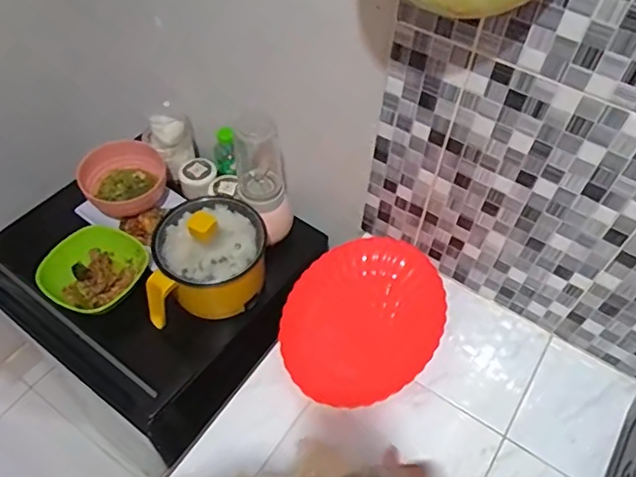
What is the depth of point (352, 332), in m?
0.808
